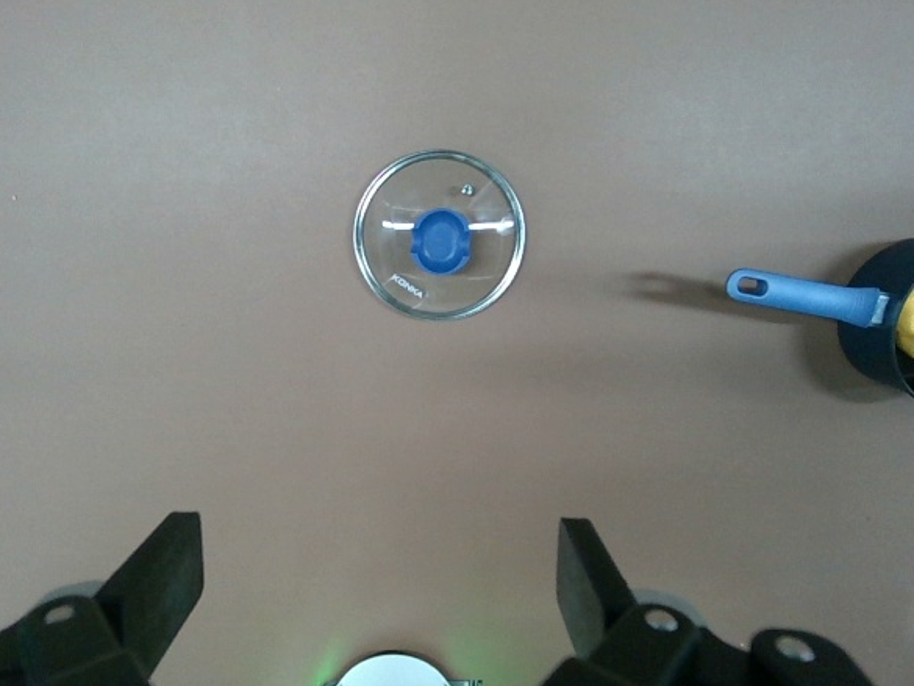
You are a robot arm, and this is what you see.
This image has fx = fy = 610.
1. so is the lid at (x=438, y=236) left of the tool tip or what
nope
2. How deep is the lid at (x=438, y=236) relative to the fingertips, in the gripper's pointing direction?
about 40.9 centimetres
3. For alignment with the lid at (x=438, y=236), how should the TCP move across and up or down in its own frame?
2.7 centimetres to the right, 10.8 centimetres up
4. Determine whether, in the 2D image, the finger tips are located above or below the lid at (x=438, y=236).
below
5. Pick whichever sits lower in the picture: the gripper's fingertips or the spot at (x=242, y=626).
the spot at (x=242, y=626)
